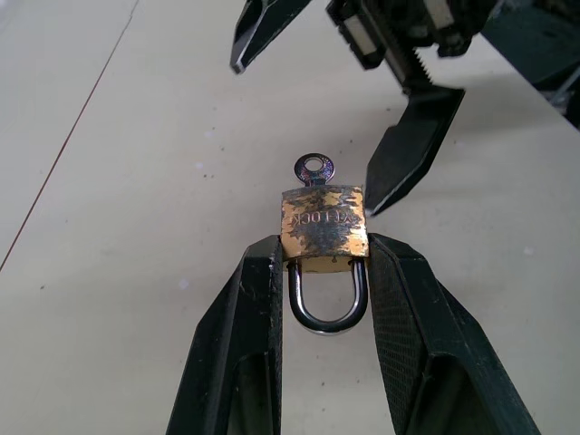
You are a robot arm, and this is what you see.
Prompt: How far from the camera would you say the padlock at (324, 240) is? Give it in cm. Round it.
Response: 9 centimeters.

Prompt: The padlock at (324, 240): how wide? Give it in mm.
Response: Around 23 millimeters across.

